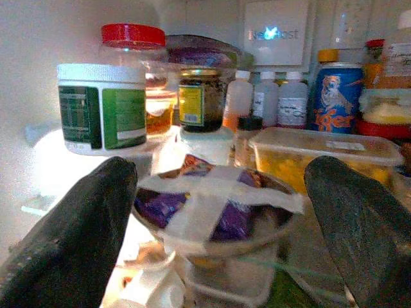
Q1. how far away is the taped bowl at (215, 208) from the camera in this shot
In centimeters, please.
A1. 21.2

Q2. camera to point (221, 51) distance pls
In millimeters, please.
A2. 395

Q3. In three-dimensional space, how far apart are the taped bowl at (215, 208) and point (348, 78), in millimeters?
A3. 285

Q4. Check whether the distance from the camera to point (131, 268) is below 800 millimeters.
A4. yes

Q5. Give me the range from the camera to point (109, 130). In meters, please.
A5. 0.247

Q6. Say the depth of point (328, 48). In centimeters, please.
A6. 42.8

